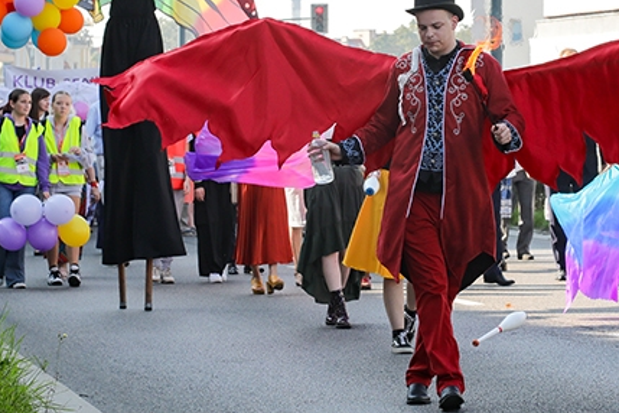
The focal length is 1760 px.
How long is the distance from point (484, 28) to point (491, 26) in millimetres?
962

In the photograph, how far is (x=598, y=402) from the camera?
31.0ft

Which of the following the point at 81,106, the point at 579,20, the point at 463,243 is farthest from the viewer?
the point at 579,20

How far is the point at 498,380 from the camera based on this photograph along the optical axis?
10348 millimetres

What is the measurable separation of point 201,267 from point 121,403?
314 inches

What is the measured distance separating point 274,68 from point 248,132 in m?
0.40

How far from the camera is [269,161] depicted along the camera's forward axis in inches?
603

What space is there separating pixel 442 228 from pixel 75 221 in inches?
262

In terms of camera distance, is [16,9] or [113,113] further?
[16,9]

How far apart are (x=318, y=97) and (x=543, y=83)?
1.32 metres

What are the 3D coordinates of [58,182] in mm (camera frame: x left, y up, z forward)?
(2490, 239, 17631)

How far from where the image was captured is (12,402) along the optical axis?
800 cm

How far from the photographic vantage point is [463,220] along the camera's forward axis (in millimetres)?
9255

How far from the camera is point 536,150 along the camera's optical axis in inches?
405

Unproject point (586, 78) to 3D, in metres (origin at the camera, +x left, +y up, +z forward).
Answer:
(-1.63, 0.75, 10.28)

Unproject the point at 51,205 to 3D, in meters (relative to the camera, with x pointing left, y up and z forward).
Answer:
(2.22, 0.01, 15.26)

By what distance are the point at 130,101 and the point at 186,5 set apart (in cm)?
386

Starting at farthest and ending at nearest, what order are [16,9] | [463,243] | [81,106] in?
[81,106] → [16,9] → [463,243]

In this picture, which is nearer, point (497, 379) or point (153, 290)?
point (497, 379)

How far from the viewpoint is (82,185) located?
1814 cm

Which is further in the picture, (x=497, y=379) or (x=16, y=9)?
(x=16, y=9)

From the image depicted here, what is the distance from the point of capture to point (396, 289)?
11.4 metres

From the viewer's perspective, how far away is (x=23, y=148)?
17565mm
